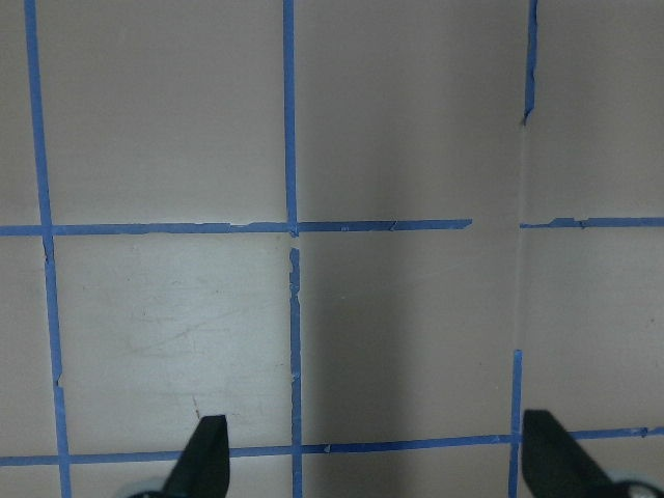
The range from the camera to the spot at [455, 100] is 48.6 cm.
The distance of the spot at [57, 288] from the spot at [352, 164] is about 32.0 cm.
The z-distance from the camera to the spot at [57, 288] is 47.8 cm.
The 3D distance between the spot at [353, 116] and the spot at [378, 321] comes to 21.2 cm.
